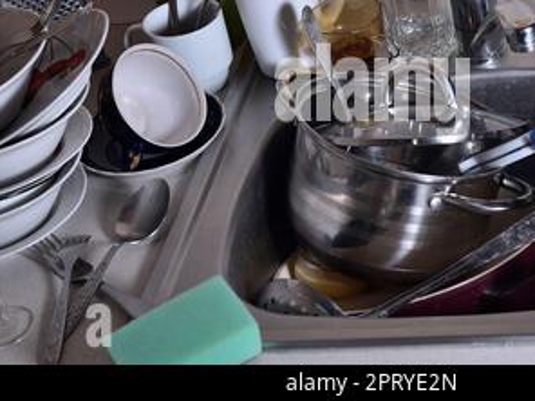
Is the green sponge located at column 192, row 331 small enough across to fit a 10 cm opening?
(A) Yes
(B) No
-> A
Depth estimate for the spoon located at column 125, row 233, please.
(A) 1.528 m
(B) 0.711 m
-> A
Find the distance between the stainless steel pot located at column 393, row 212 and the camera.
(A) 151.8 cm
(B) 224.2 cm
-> A
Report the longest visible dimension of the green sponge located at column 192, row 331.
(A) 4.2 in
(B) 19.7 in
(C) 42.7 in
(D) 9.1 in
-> A
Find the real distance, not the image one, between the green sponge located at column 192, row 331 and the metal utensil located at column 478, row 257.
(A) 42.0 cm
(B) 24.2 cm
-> B
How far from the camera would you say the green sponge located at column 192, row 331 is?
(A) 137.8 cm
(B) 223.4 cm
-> A
